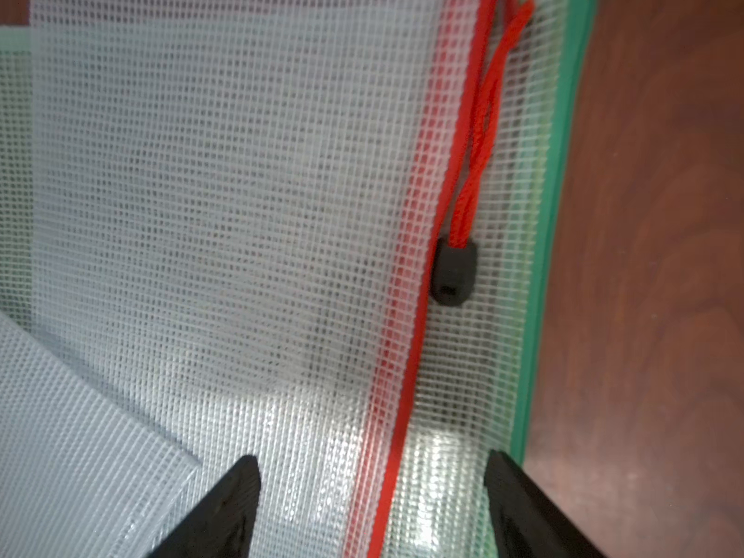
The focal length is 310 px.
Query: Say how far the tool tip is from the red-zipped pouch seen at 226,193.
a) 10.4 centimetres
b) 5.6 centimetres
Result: a
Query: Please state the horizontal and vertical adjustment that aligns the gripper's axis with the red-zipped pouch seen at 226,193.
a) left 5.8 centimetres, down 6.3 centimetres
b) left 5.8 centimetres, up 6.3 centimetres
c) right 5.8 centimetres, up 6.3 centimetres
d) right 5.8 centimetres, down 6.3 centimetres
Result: b
